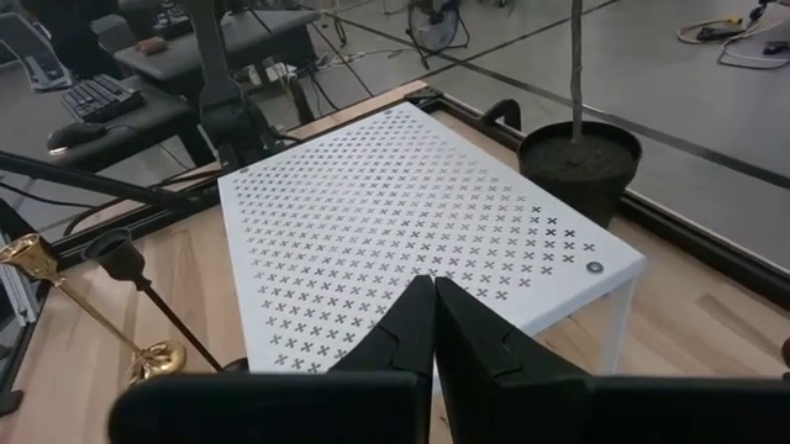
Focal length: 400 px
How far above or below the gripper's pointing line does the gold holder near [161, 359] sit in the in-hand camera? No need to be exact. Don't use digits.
Nine inches down.
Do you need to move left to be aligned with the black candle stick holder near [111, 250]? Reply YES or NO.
YES.
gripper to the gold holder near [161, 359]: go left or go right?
Left.
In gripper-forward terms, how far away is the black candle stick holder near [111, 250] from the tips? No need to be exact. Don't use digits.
Six inches.
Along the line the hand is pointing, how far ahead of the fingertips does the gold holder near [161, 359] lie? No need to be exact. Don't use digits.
Ten inches.
